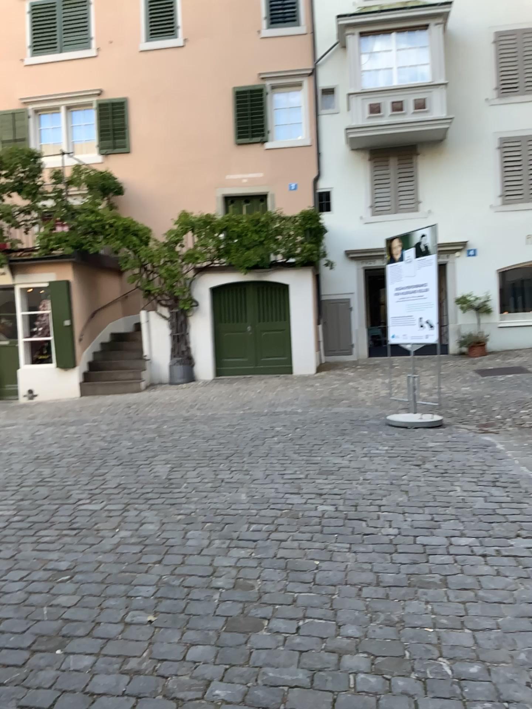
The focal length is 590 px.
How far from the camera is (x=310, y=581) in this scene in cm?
293

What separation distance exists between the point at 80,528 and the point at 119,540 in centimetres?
38

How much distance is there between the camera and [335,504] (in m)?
4.07

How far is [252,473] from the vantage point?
492 centimetres

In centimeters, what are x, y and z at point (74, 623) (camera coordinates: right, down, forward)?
(-85, 123, 262)

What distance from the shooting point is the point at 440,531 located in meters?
3.50

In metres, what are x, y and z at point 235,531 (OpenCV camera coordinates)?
(-0.18, 1.14, 3.63)

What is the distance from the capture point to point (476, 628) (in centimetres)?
246

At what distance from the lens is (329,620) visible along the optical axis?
2.56 m

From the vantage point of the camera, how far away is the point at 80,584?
300cm

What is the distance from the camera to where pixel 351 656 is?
2291 millimetres

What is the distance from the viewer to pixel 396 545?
334cm

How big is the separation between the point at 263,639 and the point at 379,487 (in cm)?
213

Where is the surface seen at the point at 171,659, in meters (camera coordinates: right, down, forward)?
(-0.37, 1.24, 2.33)
